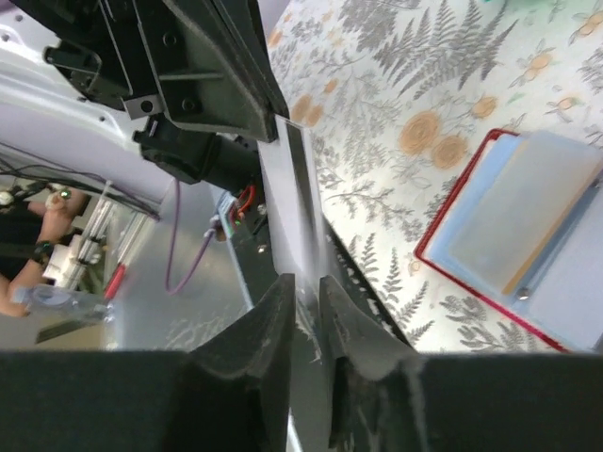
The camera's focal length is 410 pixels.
In terms of distance to the camera, between the spot at (498, 325) and the spot at (400, 131) the larger belongs to the spot at (400, 131).
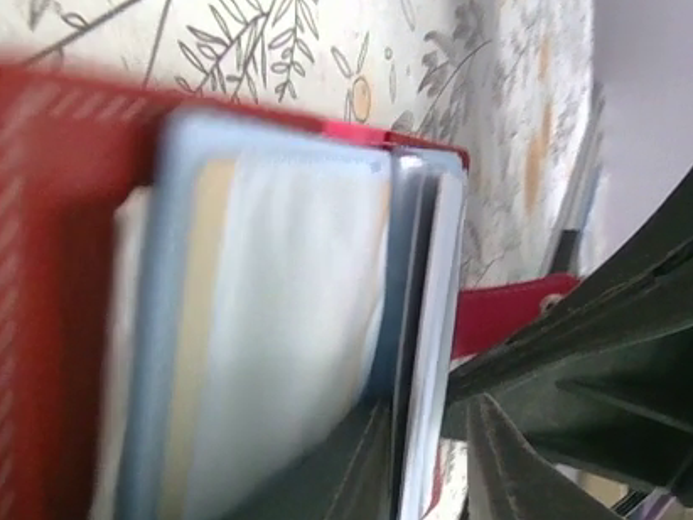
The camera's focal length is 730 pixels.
In terms of distance to the camera, between the spot at (651, 355) and the spot at (474, 318) the larger belongs to the spot at (474, 318).
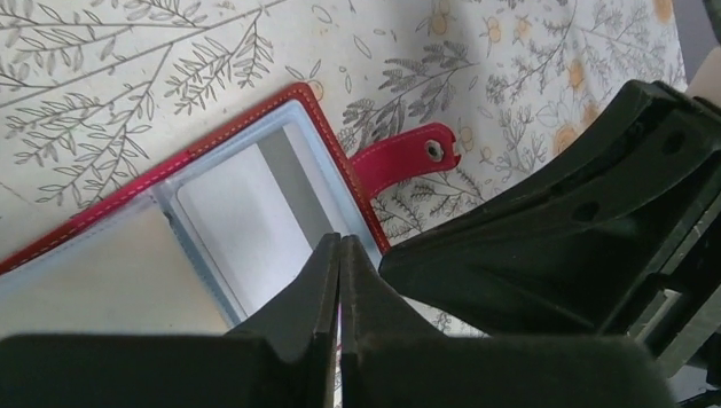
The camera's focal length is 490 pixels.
In terms of distance to the camera, between the spot at (449, 64) and the spot at (200, 65) the larger belongs to the spot at (449, 64).
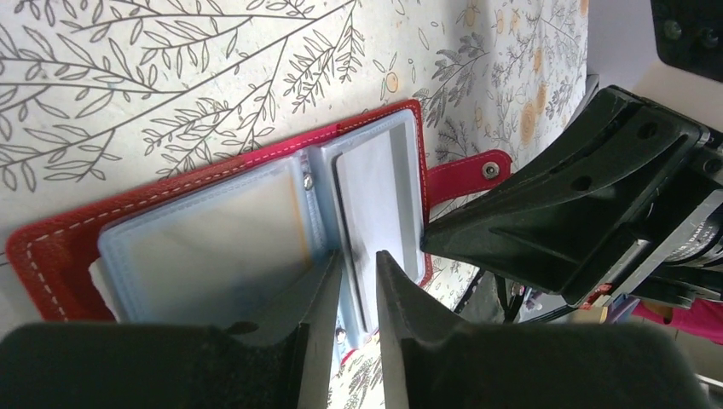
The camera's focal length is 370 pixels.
In terms of distance to the camera, between the spot at (51, 248) and the spot at (685, 152) the larger belongs to the spot at (685, 152).
